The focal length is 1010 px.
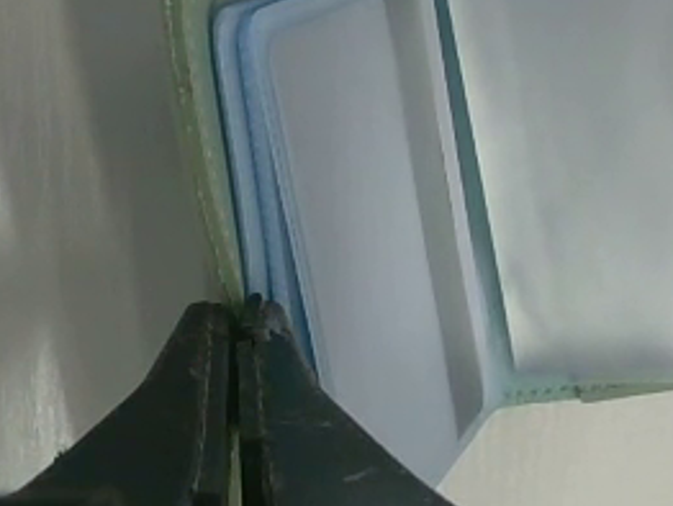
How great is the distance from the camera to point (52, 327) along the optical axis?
6.41 inches

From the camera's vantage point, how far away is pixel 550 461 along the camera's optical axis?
23.9cm

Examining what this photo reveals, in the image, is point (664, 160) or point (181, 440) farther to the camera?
point (664, 160)

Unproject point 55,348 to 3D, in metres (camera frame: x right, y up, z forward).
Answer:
(-0.047, -0.016, 0.164)

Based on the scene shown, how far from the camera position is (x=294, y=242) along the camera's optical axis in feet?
0.50

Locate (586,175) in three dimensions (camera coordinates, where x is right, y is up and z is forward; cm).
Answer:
(4.6, 1.4, 19.0)

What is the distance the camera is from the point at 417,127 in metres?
0.18

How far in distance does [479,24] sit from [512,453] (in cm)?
9.9

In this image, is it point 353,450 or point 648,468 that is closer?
point 353,450

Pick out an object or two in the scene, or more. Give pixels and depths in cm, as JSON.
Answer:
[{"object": "card holder", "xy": [630, 147], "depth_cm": 18.7}]

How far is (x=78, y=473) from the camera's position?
0.273 feet

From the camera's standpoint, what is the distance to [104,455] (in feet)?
0.29

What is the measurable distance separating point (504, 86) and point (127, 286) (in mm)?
77

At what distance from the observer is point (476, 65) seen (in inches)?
7.31

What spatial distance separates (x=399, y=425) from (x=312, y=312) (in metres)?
0.04

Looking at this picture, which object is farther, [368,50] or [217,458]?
[368,50]

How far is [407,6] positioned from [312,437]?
103mm

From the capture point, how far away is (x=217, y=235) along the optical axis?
14.5cm
